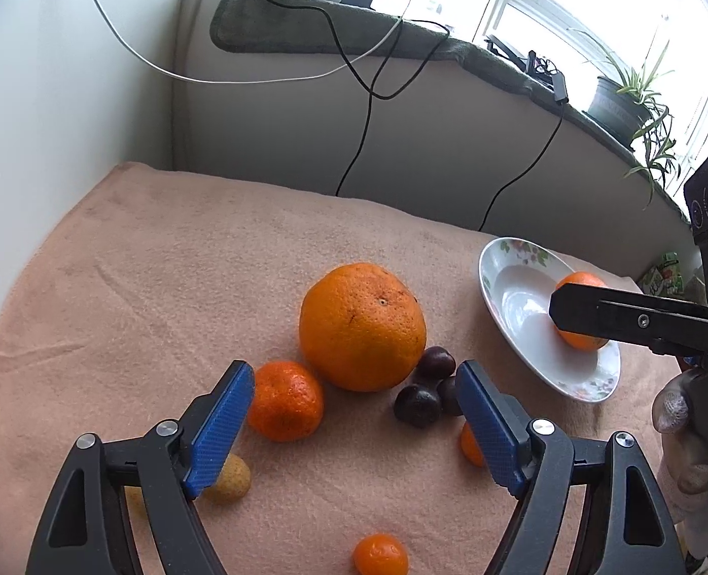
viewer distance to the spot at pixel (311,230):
0.254 m.
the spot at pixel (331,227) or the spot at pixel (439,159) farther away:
The spot at pixel (439,159).
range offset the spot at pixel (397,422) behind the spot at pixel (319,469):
0.029 m.
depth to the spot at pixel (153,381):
0.141 m.
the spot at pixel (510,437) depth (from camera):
0.068 m.
